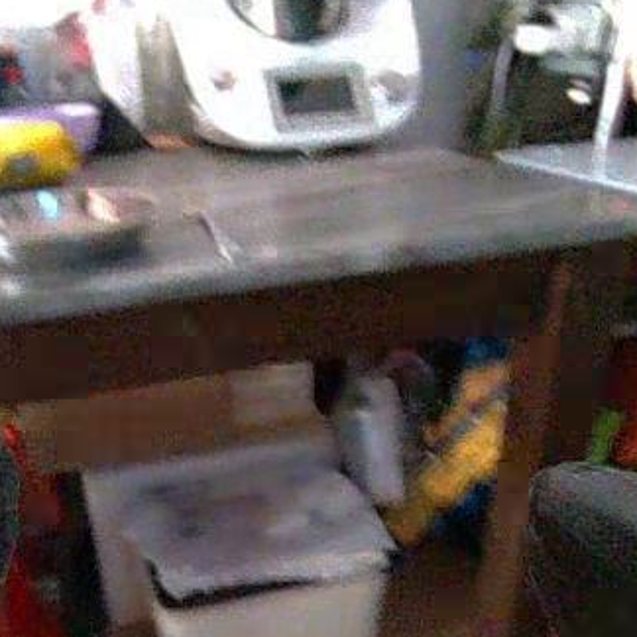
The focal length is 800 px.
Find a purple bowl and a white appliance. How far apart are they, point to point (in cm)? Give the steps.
Purple bowl: at (81, 116), depth ≈ 95.2 cm
White appliance: at (278, 52), depth ≈ 91.8 cm
Gap in the image plane ≈ 24.1 cm
Depth gap = 95.2 - 91.8 = 3.4 cm
Straight-line distance = √(gap in the image plane² + depth gap²) = √(24.1² + 3.4²) = 24.3 cm
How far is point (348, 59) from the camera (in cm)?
92.4
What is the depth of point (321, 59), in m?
0.921
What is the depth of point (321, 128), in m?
0.900
